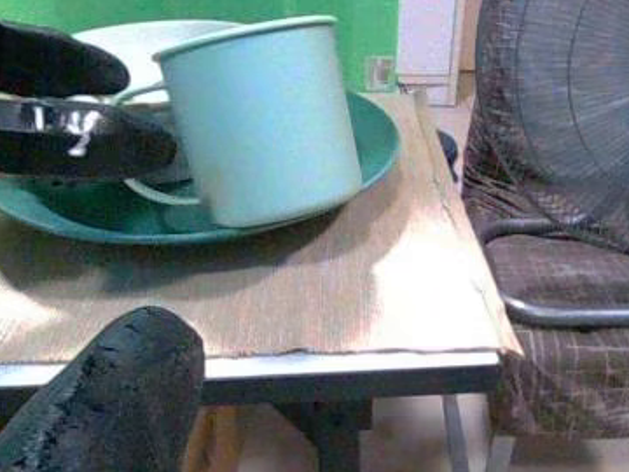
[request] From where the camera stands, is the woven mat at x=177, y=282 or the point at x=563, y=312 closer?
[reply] woven mat at x=177, y=282
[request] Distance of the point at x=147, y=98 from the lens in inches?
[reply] 13.5
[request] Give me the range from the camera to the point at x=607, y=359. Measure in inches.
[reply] 28.1
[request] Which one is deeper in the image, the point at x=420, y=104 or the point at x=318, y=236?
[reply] point at x=420, y=104
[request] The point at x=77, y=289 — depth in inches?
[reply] 13.2
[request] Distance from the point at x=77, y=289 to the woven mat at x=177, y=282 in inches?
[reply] 1.7
